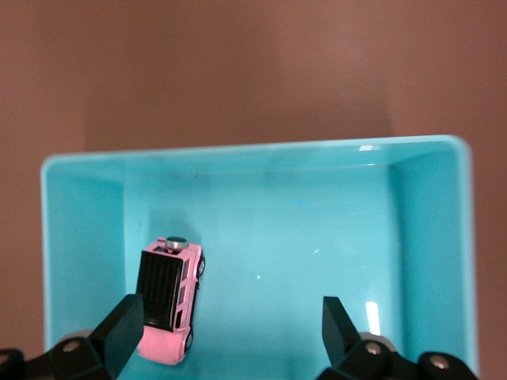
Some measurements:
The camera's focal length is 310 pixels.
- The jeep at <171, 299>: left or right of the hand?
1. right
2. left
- 2.
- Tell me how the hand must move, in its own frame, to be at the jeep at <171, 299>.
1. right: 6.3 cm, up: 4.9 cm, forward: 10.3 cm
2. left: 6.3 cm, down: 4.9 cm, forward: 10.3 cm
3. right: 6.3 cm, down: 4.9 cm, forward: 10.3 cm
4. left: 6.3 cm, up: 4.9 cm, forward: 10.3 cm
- 2.
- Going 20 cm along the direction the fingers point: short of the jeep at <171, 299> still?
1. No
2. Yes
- 1.
